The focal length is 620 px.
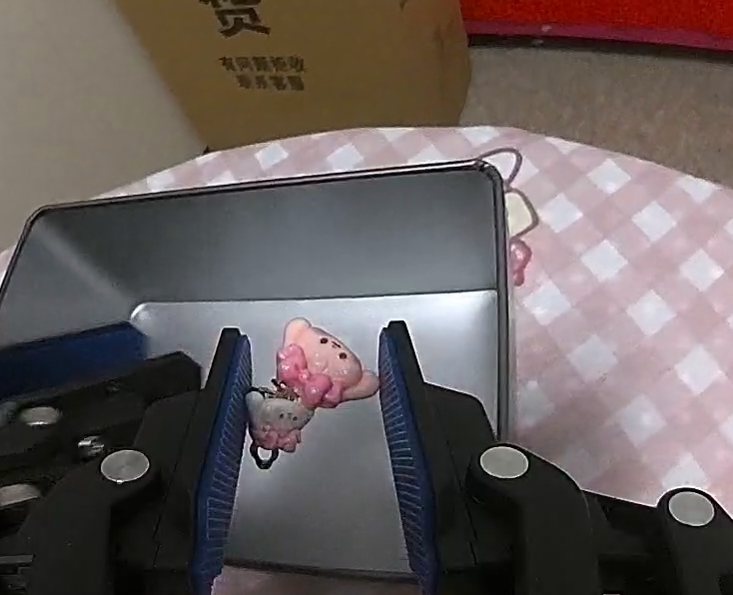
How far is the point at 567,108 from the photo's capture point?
44.15 inches

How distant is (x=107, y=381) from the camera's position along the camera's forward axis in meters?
0.132

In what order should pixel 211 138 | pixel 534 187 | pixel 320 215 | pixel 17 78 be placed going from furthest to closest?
pixel 211 138
pixel 17 78
pixel 534 187
pixel 320 215

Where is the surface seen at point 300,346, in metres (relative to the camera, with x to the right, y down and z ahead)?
(-0.014, 0.011, 0.132)

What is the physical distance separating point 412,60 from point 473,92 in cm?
38.3

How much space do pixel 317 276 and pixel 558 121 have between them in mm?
1047

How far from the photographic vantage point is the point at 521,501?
7.7 cm

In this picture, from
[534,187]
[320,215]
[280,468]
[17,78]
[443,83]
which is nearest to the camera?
[320,215]

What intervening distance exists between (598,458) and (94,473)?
0.141m

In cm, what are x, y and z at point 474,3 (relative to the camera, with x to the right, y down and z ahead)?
(22.1, -56.1, 109.1)

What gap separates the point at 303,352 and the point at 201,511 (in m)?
0.056

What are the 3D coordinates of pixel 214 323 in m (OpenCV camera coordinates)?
(-0.055, 0.010, 0.221)

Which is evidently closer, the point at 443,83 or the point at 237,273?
the point at 237,273

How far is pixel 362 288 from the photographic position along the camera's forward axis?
0.671 ft

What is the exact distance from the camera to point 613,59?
1.140m

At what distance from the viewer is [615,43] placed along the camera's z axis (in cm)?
115.8

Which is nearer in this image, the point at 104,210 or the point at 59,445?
the point at 59,445

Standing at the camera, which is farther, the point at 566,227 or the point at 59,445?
the point at 566,227

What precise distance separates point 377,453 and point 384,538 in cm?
2.6

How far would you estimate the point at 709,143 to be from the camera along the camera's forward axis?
0.999 meters

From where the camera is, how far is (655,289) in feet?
0.613

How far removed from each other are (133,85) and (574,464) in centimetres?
99.0

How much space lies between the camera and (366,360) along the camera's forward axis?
0.661ft
